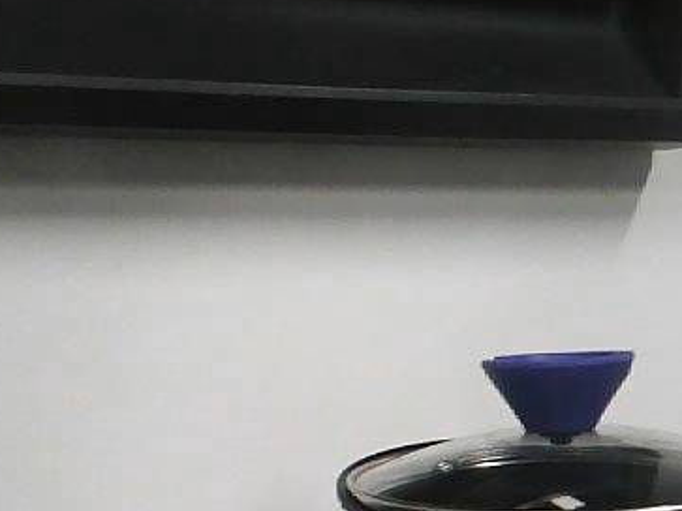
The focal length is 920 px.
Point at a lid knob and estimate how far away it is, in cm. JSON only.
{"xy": [560, 393], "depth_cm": 36.4}
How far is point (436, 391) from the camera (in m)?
0.64
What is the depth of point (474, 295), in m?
0.63
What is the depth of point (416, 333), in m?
0.62
